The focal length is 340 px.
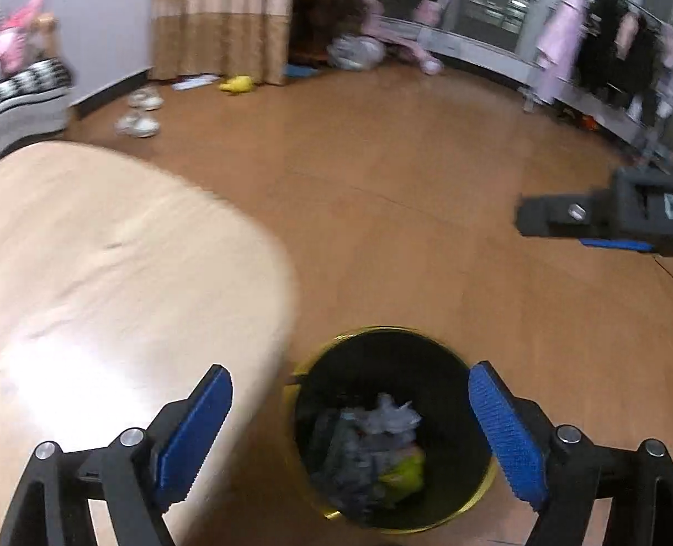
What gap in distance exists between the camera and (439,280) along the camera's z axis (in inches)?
32.19

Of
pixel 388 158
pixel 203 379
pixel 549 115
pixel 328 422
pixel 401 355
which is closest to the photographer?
pixel 203 379

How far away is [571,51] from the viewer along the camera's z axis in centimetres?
147.4

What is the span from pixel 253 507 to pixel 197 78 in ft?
6.785

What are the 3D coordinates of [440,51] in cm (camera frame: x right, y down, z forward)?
(90.8, -198.4, 245.8)

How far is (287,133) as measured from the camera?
123.6cm

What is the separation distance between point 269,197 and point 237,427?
87.9 centimetres

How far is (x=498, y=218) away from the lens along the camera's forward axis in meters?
1.035

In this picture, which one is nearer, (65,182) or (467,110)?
(65,182)

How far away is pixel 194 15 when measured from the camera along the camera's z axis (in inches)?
54.09

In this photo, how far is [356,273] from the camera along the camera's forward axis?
805 millimetres

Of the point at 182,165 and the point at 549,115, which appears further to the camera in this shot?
the point at 549,115

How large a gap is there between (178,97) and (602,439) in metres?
2.172

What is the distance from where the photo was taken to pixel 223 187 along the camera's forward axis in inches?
38.39

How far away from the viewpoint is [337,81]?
1746 millimetres

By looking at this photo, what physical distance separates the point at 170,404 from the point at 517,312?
865mm

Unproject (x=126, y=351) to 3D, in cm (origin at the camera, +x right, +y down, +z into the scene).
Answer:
(-11.5, 4.2, 15.6)

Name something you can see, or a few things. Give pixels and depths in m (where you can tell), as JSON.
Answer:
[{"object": "yellow-green popcorn bag", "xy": [404, 474], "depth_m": 0.438}, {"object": "light wooden table", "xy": [42, 272]}]
